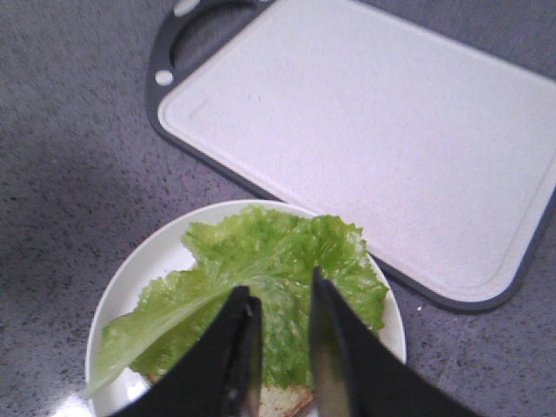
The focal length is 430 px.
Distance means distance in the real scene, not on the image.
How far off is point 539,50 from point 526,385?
0.327 metres

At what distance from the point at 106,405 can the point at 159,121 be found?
8.66 inches

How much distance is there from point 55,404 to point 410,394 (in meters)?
0.253

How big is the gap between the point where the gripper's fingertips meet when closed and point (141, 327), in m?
0.141

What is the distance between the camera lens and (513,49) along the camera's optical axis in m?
0.427

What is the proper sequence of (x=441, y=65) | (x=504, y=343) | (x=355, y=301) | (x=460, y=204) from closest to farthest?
(x=355, y=301)
(x=504, y=343)
(x=460, y=204)
(x=441, y=65)

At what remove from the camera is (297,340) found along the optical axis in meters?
0.227

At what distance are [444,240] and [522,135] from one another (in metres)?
0.127

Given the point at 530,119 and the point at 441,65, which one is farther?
the point at 441,65

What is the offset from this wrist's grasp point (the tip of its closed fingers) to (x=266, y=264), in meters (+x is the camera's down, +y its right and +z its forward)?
(0.007, -0.008, 0.136)

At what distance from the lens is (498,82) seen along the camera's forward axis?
38.8 cm

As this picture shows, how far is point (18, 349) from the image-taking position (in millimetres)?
267

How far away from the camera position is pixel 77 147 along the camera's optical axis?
35.8cm

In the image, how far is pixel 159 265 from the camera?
28.8 cm

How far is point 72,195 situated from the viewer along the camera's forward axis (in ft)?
1.087

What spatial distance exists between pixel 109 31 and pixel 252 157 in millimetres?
228

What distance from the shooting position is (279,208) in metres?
0.302

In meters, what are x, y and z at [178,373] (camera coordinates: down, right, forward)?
(0.030, -0.017, 0.074)

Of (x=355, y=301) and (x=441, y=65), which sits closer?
(x=355, y=301)

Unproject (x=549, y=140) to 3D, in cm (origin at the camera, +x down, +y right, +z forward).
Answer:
(-4.7, 22.2, 35.0)

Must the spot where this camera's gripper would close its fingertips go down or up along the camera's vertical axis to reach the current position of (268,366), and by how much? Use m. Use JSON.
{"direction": "down", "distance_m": 0.056}

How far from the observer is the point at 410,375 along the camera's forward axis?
7.1cm

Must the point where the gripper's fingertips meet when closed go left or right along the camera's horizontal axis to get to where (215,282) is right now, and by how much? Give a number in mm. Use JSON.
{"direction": "left", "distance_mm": 37}

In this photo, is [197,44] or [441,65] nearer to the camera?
[441,65]

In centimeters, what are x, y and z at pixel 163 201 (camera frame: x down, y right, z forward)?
(0.2, -8.6, 32.9)

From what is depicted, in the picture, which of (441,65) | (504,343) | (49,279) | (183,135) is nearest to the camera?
(504,343)

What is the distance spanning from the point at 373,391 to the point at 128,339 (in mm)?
190
